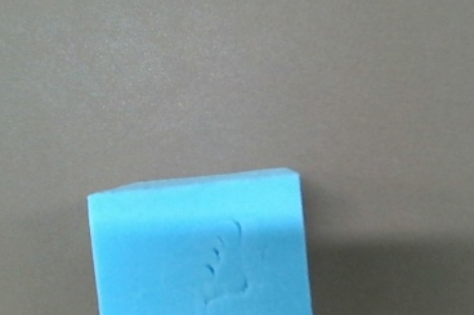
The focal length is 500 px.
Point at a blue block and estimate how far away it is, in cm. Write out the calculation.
Pixel: (205, 310)
Edges: (99, 300), (307, 279)
Span in pixels = sqrt((307 - 99)**2 + (300 - 279)**2) = 209 px
Actual span ~ 5.8 cm
Depth = focal length * actual span / span in pixels = 500 * 5.8 / 209 = 13.9 cm
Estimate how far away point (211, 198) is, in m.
0.137
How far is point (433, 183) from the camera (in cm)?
19.4
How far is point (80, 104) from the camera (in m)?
0.201
